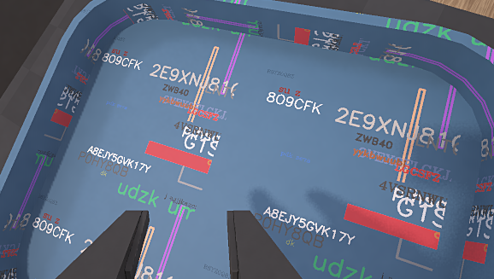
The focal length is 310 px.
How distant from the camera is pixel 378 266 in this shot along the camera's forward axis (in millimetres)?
207

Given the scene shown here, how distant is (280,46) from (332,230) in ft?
0.454

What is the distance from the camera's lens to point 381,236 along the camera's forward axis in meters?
0.211

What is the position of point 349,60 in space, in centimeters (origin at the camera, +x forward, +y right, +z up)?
(23.8, 7.2, 5.8)

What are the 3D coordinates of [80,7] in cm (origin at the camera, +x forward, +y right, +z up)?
(28.0, -16.0, 12.7)

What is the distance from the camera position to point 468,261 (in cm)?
19.7

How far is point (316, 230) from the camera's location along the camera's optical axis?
215 millimetres

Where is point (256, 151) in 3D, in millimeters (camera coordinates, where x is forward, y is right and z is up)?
(230, 6, -9)

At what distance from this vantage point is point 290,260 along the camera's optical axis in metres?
0.212

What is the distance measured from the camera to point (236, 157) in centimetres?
23.0

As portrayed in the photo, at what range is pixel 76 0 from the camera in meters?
0.283

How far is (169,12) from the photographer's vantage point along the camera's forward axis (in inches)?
9.89

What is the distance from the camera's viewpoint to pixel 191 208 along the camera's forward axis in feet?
0.738
